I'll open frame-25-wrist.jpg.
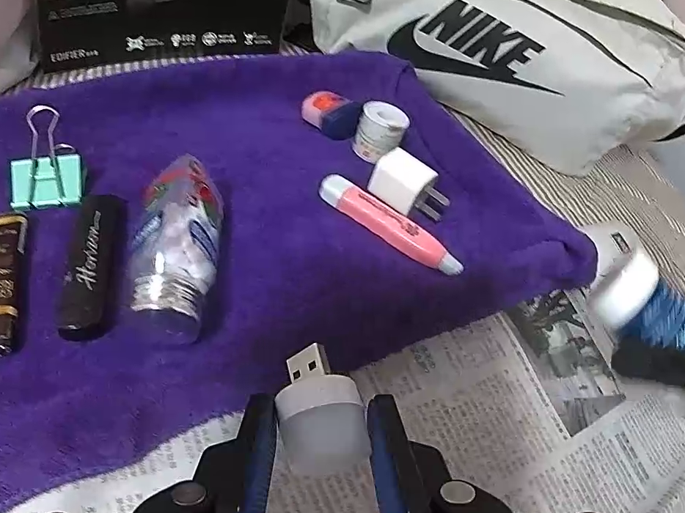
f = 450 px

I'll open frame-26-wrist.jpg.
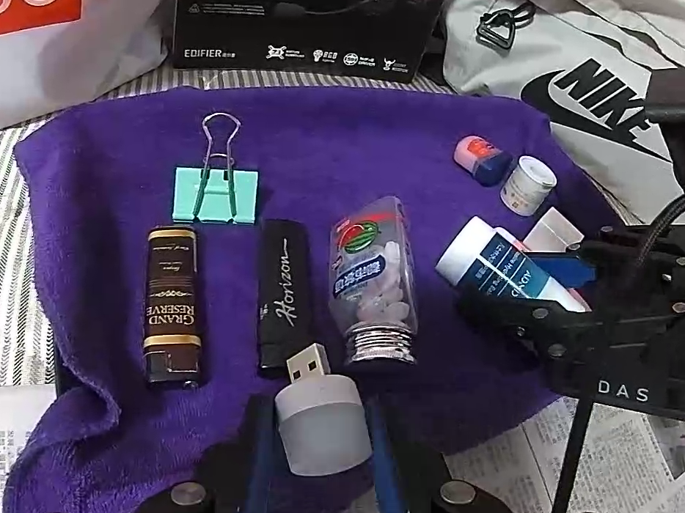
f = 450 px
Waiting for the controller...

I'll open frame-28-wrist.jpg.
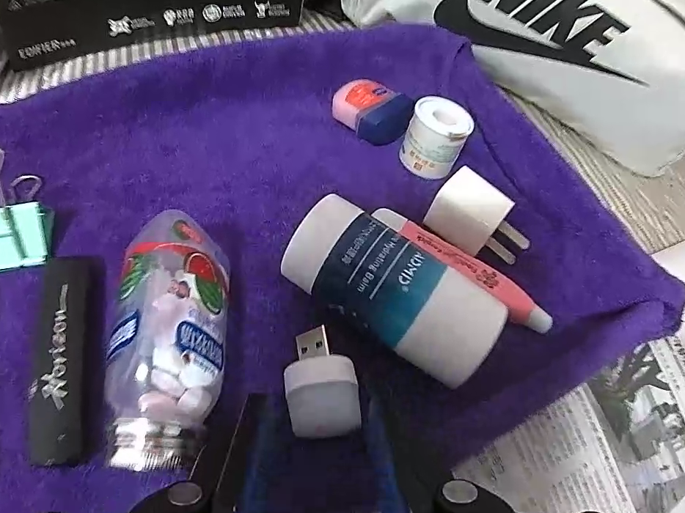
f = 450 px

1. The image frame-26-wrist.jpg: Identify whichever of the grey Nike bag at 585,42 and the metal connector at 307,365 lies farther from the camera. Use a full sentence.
Of the grey Nike bag at 585,42 and the metal connector at 307,365, the one sitting further away is the grey Nike bag.
